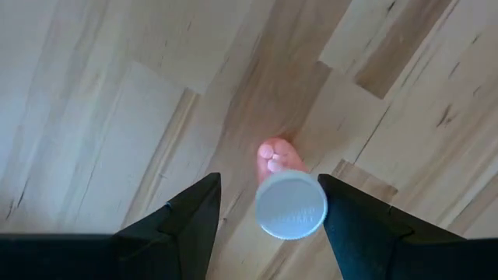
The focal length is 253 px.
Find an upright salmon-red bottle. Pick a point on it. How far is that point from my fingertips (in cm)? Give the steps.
Where the fingertips would meet: pixel (274, 186), depth ~ 11.0 cm
Upright salmon-red bottle: pixel (289, 204), depth ~ 9.2 cm
Forward = object depth - fingertip depth = 9.2 - 11.0 = -1.8 cm
Right of the fingertips ~ 0.4 cm
Down from the fingertips ~ 0.4 cm
Total distance = sqrt(forward**2 + right**2 + down**2) = sqrt((-1.8)**2 + 0.4**2 + 0.4**2) = 1.9 cm
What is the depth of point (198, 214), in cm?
7.2
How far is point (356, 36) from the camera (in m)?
0.133
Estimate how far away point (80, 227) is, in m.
0.169
